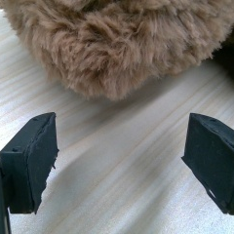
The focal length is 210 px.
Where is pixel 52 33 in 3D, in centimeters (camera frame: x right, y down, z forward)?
(-3.0, -3.8, 9.5)

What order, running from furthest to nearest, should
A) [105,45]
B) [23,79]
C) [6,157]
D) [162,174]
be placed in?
1. [23,79]
2. [162,174]
3. [105,45]
4. [6,157]

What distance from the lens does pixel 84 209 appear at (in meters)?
0.10

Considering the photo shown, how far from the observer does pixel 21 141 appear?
71 mm

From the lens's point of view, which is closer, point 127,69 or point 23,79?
point 127,69

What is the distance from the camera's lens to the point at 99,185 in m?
0.11

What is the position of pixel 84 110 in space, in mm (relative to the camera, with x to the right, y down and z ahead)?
(-21, -4, 137)

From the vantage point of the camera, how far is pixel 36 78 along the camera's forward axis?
14.8 cm

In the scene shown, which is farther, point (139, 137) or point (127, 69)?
point (139, 137)

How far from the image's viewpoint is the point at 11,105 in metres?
0.13

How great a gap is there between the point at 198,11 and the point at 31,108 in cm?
10.6

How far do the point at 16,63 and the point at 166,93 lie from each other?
114 millimetres

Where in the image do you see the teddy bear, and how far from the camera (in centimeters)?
(126, 44), 9.2 centimeters

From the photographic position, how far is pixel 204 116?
3.68 inches

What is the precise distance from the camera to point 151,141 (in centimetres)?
13.1

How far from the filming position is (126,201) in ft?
0.35

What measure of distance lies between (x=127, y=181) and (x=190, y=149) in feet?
0.13

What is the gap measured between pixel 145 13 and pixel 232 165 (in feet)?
0.22
